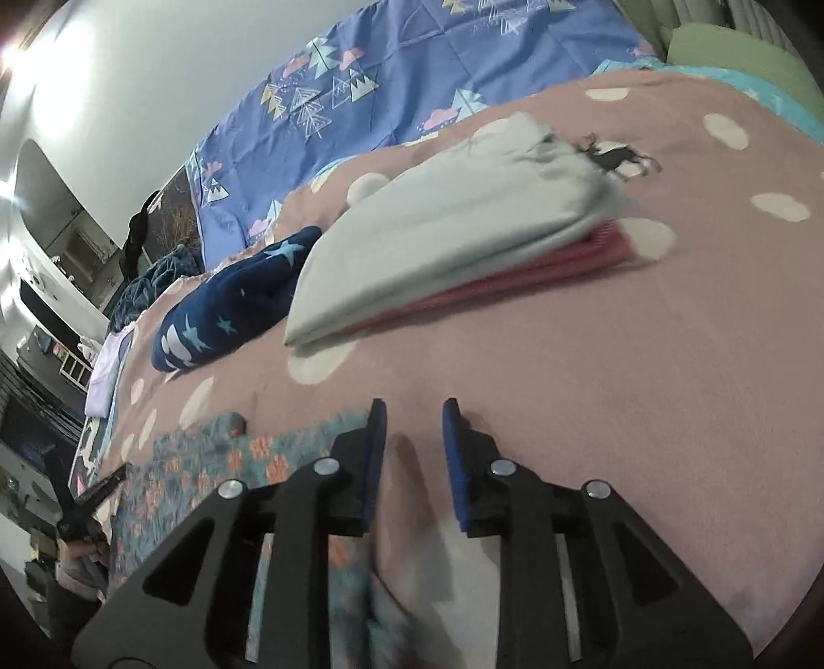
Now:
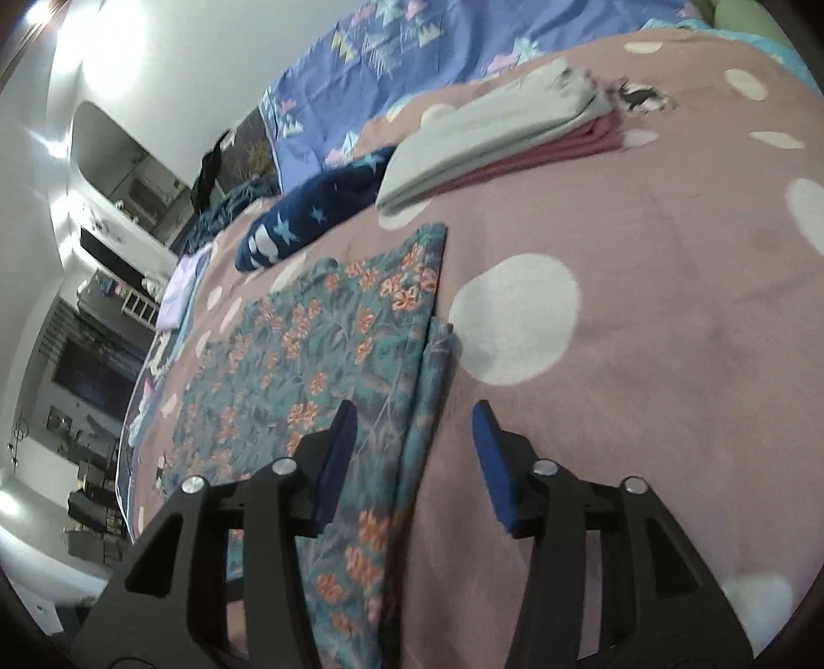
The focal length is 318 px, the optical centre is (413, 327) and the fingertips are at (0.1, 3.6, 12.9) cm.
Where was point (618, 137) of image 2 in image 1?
[624, 242]
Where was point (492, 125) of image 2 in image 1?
[452, 220]
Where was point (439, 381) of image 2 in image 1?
out of view
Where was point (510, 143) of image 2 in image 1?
[485, 257]
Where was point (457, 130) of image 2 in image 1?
[399, 224]
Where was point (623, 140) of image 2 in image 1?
[631, 246]
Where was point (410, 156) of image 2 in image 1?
[329, 267]
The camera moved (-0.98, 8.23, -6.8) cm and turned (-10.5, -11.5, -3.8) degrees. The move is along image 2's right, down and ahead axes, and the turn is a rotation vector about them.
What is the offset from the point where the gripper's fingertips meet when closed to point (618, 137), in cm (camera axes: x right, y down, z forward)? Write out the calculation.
Match in image 1: (624, 242)
Lens distortion: too large to triangulate
Depth ≈ 16.6 cm
Right of the camera ≈ 15.1 cm
Down from the camera ≈ -14.0 cm
Offset = (right, down, depth) - fingertips = (15.1, -14.0, 16.6) - (0.1, 3.6, 12.9) = (15.0, -17.6, 3.7) cm
Is that point where the fingertips would close? no
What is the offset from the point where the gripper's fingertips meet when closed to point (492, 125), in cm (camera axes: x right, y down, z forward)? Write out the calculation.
Match in image 1: (452, 220)
Lens distortion: too large to triangulate
Depth ≈ 22.3 cm
Right of the camera ≈ 6.7 cm
Down from the camera ≈ -17.1 cm
Offset = (right, down, depth) - fingertips = (6.7, -17.1, 22.3) - (0.1, 3.6, 12.9) = (6.6, -20.7, 9.4) cm
Is that point where the fingertips would close? no
